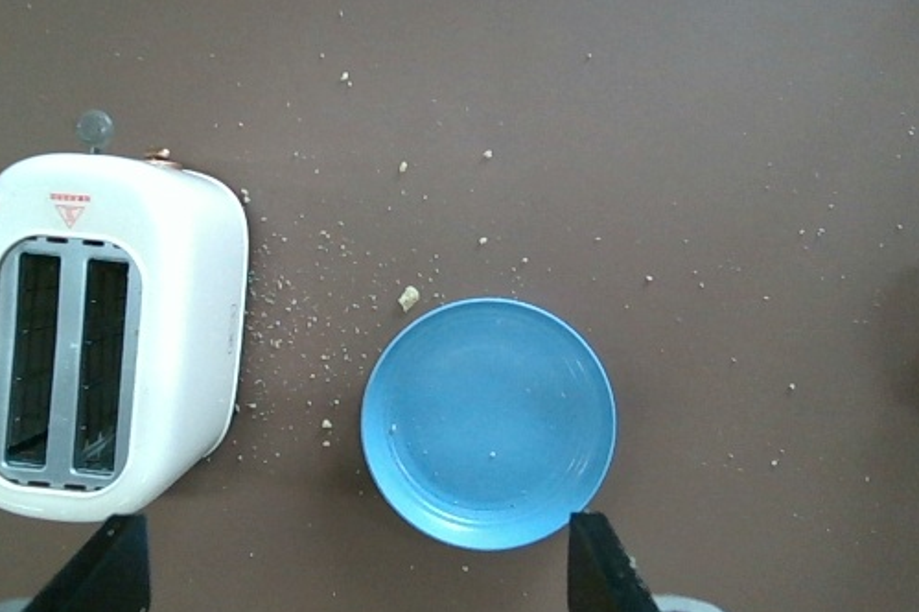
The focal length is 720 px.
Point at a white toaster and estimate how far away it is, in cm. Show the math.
Pixel: (102, 323)
Edges: (82, 520), (115, 156)
Size in the image = √((115 − 82)² + (520 − 156)²) = 365 px
Physical size ≈ 21.5 cm
Distance from the camera = focal length × physical size / size in the image = 720 × 21.5 / 365 = 42.4 cm
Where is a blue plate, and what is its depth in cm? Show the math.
Pixel: (487, 402)
Edges: (361, 423), (614, 423)
Size in the image = 614 − 361 = 253 px
Physical size ≈ 19.5 cm
Distance from the camera = focal length × physical size / size in the image = 720 × 19.5 / 253 = 55.5 cm
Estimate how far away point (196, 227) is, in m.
0.450
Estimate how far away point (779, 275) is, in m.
0.566
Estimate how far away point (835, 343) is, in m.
0.567
